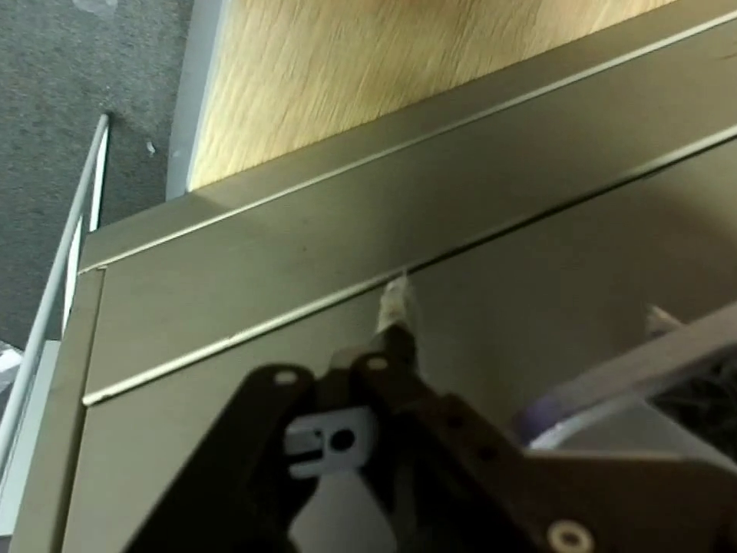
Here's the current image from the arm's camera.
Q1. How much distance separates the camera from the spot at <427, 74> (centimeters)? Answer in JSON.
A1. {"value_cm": 30.9}

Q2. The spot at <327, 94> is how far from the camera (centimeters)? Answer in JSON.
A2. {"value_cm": 30.1}

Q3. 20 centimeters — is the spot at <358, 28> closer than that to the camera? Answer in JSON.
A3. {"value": false}

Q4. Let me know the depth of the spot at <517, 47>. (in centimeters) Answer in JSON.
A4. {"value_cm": 31.0}

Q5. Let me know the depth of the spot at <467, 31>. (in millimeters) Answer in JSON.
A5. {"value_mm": 300}

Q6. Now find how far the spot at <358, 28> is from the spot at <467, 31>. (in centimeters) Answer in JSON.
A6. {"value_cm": 6.0}

